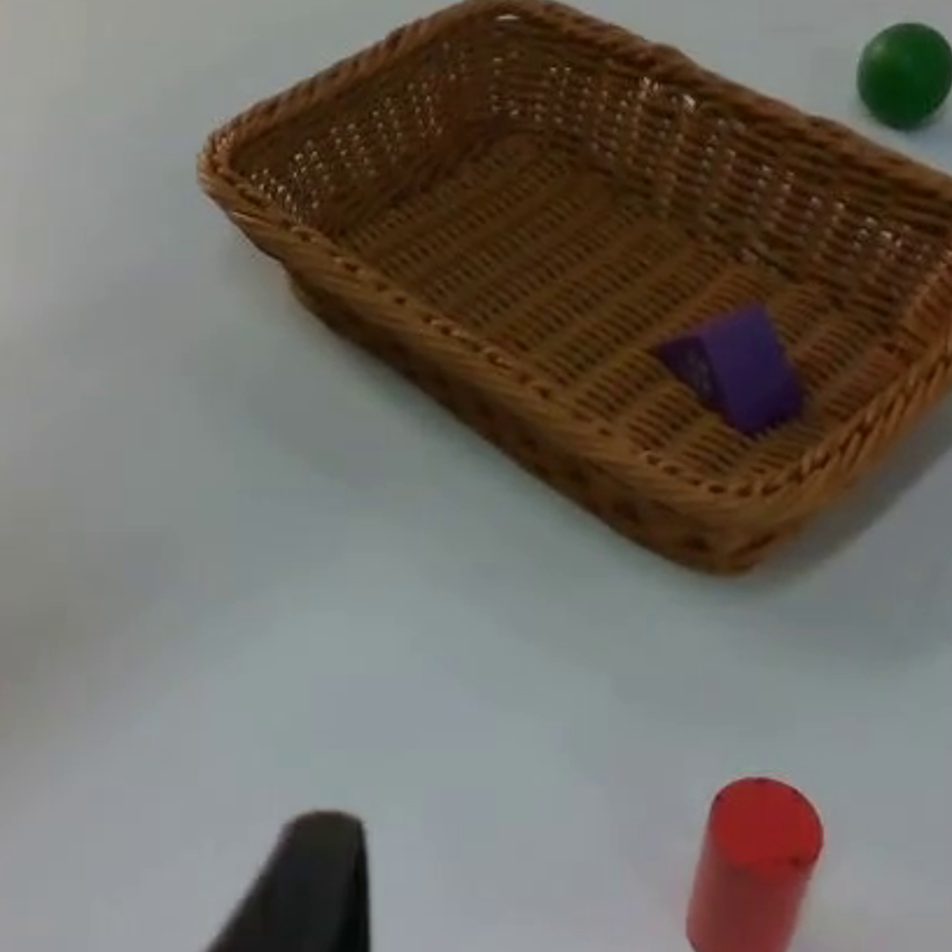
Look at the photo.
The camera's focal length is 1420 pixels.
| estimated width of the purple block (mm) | 35 |
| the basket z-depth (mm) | 641 |
